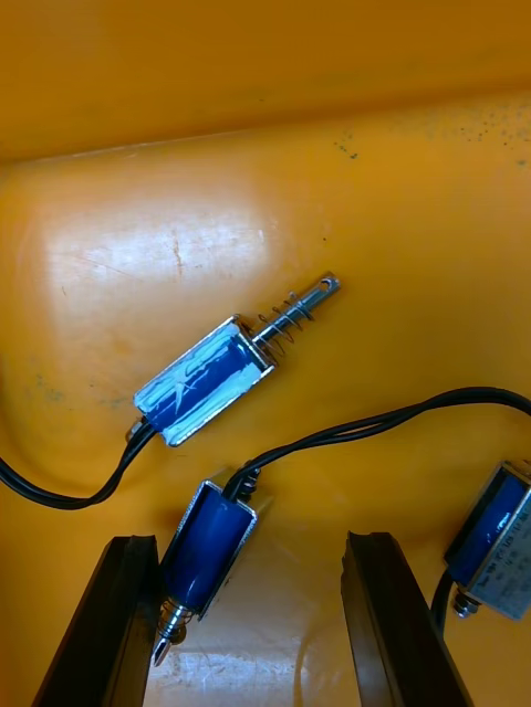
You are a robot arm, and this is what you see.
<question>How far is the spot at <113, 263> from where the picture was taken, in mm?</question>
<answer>That's 109 mm.</answer>
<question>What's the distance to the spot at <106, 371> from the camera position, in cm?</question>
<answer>About 11.2 cm.</answer>
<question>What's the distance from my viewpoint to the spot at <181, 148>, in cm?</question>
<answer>10.5 cm.</answer>
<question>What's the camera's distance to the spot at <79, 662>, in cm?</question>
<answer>About 6.9 cm from the camera.</answer>
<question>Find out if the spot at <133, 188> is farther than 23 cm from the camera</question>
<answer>no</answer>
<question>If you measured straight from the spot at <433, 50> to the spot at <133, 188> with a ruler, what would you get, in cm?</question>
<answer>It comes to 7.1 cm.</answer>
